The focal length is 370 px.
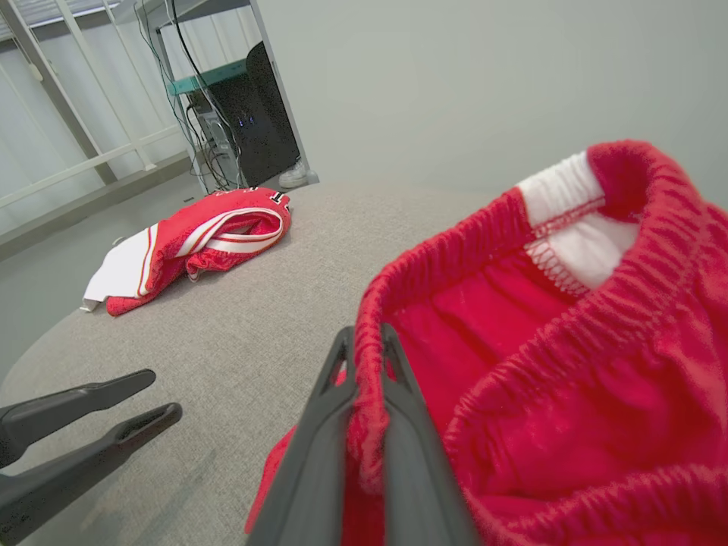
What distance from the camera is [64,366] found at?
0.325 metres

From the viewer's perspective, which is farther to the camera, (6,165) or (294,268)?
(6,165)

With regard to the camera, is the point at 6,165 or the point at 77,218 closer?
the point at 6,165

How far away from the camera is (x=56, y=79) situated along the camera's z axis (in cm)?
173.1

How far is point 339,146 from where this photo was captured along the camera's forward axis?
35.79 inches

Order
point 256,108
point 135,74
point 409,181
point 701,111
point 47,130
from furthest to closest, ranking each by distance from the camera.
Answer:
point 135,74
point 47,130
point 256,108
point 409,181
point 701,111

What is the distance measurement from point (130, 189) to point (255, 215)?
2035mm

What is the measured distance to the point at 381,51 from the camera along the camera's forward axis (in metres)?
0.704

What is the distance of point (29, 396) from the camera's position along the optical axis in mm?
304

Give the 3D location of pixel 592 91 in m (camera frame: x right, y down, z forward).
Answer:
(0.307, -0.244, 0.516)

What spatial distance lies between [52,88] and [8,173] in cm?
44.0

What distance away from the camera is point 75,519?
19.3 cm

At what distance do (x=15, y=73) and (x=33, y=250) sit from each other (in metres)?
0.772

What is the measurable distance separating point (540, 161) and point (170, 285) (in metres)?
0.565

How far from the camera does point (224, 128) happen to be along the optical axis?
4.932 ft

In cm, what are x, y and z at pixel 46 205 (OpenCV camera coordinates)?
(-156.6, -33.2, 182.1)

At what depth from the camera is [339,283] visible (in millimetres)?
304

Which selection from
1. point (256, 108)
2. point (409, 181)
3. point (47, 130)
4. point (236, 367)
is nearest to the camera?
point (236, 367)

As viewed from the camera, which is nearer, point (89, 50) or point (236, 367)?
point (236, 367)

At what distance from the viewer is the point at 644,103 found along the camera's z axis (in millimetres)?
484

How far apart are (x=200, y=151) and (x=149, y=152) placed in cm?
71.0

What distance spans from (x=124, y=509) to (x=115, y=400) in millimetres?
60

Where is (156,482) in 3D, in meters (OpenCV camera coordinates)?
(-0.116, 0.117, 0.196)
